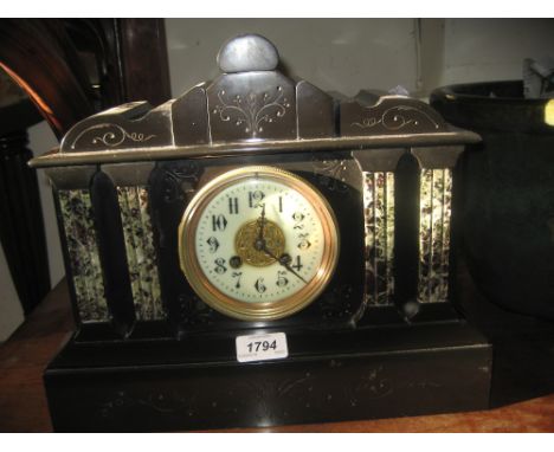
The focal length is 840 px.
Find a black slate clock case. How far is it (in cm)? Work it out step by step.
Location: (330, 337)
Edge pixels: (68, 266), (451, 256)
Size in pixels = sqrt((451 - 68)^2 + (266 - 256)^2) = 383 px
Actual size: about 33.4 cm
Depth = focal length * actual size / size in pixels = 840 * 33.4 / 383 = 73.3 cm
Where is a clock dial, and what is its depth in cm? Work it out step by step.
Location: (258, 243)
Edge pixels: (180, 245), (336, 241)
Size in pixels = sqrt((336 - 180)^2 + (245 - 241)^2) = 156 px
Actual size: about 13.9 cm
Depth = focal length * actual size / size in pixels = 840 * 13.9 / 156 = 74.8 cm
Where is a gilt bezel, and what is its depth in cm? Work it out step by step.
Location: (263, 307)
Edge pixels: (179, 246), (339, 247)
Size in pixels = sqrt((339 - 179)^2 + (247 - 246)^2) = 160 px
Actual size: about 14.2 cm
Depth = focal length * actual size / size in pixels = 840 * 14.2 / 160 = 74.5 cm
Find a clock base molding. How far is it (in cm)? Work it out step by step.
Location: (268, 386)
Edge pixels: (47, 393), (488, 368)
Size in pixels = sqrt((488 - 47)^2 + (393 - 368)^2) = 442 px
Actual size: about 38.3 cm
Depth = focal length * actual size / size in pixels = 840 * 38.3 / 442 = 72.8 cm
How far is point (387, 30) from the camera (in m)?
1.118
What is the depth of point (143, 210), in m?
0.734
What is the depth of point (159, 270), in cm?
75.1
